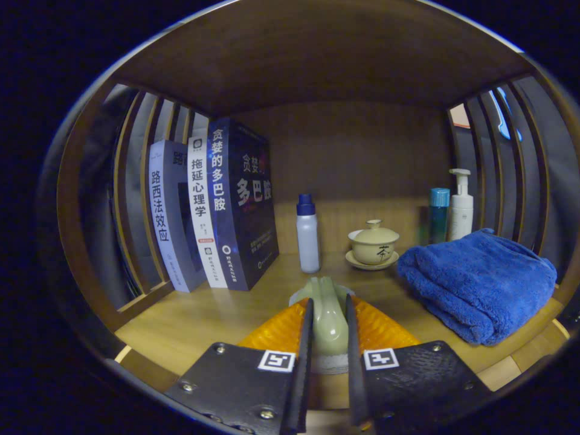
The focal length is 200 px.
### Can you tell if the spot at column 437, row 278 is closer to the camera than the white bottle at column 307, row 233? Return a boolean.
True

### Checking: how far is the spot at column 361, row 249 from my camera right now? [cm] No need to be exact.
28 cm.

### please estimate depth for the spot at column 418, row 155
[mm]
335 mm.

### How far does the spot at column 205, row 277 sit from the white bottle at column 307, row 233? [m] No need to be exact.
0.19 m.

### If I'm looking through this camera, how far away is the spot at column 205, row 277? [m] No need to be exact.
0.30 m.

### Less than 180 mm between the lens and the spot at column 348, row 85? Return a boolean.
False

